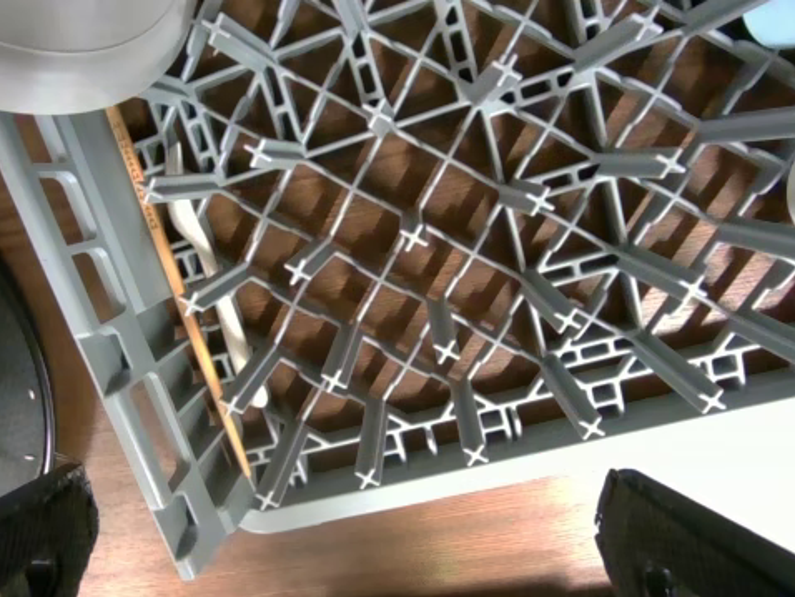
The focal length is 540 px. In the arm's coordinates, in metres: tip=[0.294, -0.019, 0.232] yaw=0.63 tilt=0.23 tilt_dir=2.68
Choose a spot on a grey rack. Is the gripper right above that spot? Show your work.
Grey rack: at (207, 501)
Spot straight below the gripper: (390, 274)
Offset right in the picture ≈ -0.101 m
Offset up in the picture ≈ -0.128 m
Picture right, in the arm's axes = (cos(yaw), sin(yaw)) = (cos(0.63), sin(0.63)) = (0.808, 0.589)
Picture up, in the arm's axes = (-sin(yaw), cos(yaw)) = (-0.589, 0.808)
Move = offset right * picture right + offset up * picture up = -0.101 * (0.808, 0.589) + (-0.128) * (-0.589, 0.808) = (-0.006, -0.163) m
New position = tip + move = (0.294, -0.019) + (-0.006, -0.163) = (0.288, -0.182) m
Length of the move = sqrt((-0.006)^2 + (-0.163)^2) = 0.163 m
Lined up (within 0.02 m)? 0.163 >= 0.02, so no
